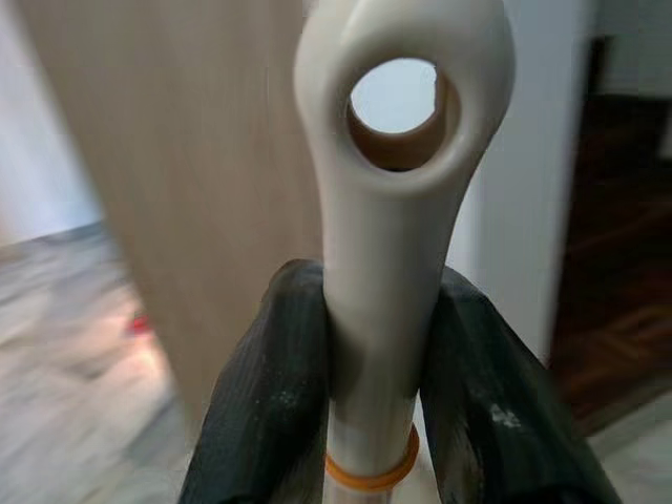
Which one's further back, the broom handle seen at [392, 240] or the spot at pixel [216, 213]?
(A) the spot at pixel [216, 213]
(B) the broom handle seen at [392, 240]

(A) the spot at pixel [216, 213]

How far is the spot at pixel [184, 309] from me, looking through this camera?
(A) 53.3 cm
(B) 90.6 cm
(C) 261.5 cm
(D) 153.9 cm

(B) 90.6 cm

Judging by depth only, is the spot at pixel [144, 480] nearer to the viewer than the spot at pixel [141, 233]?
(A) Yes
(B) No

(B) No

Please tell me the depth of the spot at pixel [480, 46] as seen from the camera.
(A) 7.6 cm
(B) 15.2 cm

(A) 7.6 cm

